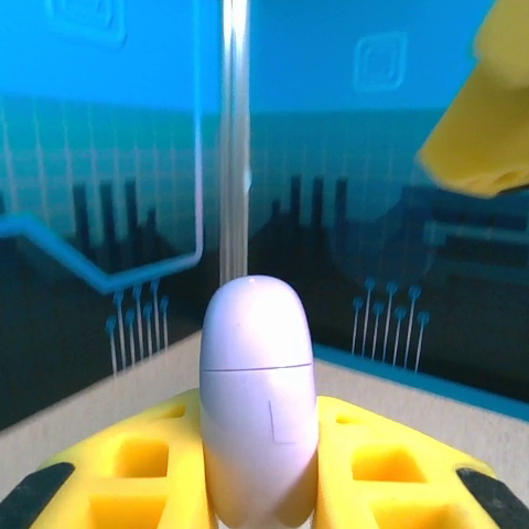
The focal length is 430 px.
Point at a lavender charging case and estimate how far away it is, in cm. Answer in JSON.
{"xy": [258, 409], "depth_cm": 6.5}
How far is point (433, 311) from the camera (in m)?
0.67
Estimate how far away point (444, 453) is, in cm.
6.5
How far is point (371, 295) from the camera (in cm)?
71.9
